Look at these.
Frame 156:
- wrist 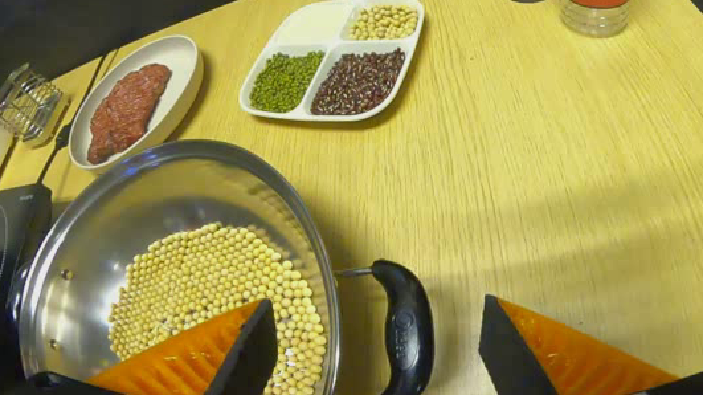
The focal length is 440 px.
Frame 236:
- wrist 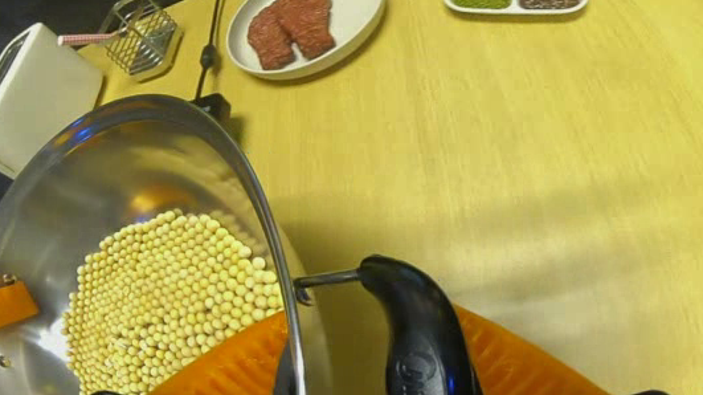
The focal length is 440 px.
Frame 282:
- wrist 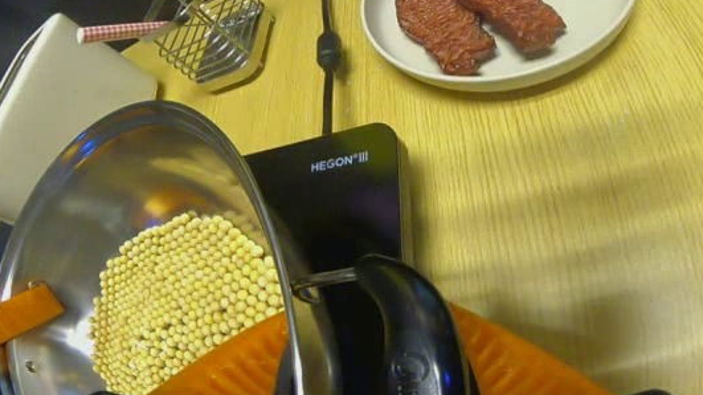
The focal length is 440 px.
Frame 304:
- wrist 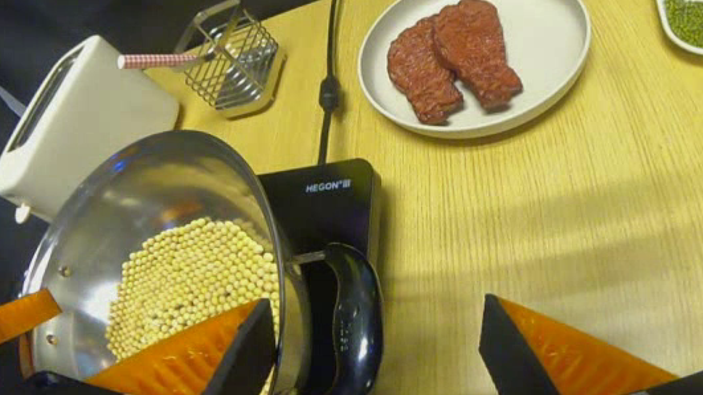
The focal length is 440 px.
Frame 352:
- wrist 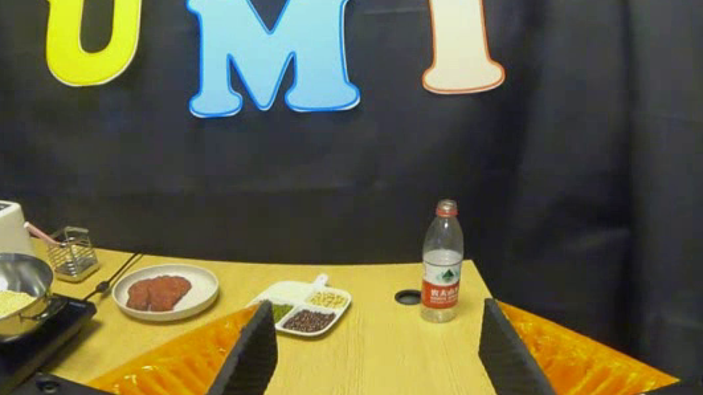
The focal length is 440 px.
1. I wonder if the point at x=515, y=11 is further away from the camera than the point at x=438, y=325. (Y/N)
Y
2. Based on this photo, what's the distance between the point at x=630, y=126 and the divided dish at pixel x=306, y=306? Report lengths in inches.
Straight line: 27.9 inches.
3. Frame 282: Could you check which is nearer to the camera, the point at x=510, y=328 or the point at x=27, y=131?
The point at x=510, y=328 sits closer.
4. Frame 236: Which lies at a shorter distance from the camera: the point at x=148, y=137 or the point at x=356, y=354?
the point at x=148, y=137
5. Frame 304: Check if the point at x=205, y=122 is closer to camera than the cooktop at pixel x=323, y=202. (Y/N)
N
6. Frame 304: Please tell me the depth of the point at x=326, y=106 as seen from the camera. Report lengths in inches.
14.4 inches.
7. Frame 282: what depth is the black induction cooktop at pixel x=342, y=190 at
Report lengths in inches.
Maybe 8.2 inches.
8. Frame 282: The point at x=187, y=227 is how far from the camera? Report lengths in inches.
It's 8.9 inches away.
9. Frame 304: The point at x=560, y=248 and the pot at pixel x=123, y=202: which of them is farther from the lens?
Probably the pot at pixel x=123, y=202.
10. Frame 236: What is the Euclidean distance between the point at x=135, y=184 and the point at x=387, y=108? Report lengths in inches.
My estimate is 9.5 inches.
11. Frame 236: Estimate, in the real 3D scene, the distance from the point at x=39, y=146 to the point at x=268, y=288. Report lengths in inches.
About 19.5 inches apart.
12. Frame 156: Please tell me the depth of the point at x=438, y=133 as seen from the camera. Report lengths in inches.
The camera is 11.3 inches from the point at x=438, y=133.
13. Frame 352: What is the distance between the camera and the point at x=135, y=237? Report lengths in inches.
The depth is 36.5 inches.
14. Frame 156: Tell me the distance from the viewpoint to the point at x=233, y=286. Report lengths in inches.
About 11.4 inches.
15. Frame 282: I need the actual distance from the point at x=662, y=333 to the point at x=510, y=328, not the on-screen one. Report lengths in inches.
I get 3.1 inches.
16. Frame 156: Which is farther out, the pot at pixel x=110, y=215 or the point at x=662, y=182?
The pot at pixel x=110, y=215, by depth.
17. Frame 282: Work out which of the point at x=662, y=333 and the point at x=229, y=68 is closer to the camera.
The point at x=662, y=333 is closest.
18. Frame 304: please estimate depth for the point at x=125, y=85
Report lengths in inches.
17.0 inches, roughly.
